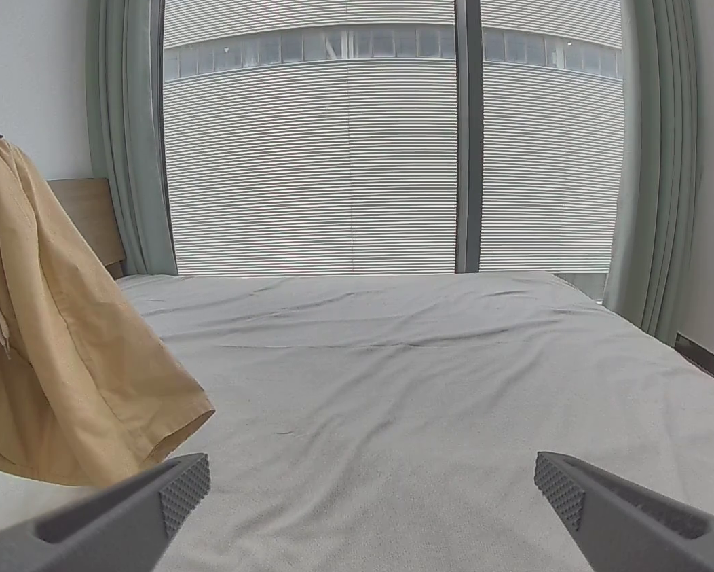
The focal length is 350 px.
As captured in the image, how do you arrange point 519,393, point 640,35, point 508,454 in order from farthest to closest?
point 640,35 → point 519,393 → point 508,454

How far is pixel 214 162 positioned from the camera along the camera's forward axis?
1.513m

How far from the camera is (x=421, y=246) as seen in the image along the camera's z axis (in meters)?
1.608

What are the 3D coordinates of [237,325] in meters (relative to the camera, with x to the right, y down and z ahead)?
(-0.339, 0.111, 0.974)

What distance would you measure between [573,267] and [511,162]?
57.6 cm

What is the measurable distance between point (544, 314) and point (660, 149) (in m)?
1.040

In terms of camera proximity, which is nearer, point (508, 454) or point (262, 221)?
point (508, 454)

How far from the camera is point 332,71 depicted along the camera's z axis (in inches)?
55.08

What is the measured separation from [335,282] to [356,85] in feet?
2.844

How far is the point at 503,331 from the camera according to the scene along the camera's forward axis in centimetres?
87.6

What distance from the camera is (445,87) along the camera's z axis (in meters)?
1.408

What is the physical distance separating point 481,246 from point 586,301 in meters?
0.530

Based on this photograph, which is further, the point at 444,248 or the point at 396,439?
the point at 444,248

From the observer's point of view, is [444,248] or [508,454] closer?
[508,454]

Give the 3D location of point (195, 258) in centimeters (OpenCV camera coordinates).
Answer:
(-78.4, -13.2, 162.4)

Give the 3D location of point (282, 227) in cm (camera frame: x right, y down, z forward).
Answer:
(-34.2, -26.9, 158.6)

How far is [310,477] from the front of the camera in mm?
449

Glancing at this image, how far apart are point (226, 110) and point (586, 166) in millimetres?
1654

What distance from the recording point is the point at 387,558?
323 millimetres

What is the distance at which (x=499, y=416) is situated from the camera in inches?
21.71

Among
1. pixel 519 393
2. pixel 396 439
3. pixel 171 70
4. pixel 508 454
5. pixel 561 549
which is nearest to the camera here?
pixel 561 549

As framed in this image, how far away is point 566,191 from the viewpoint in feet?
4.555

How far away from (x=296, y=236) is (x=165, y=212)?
24.16 inches
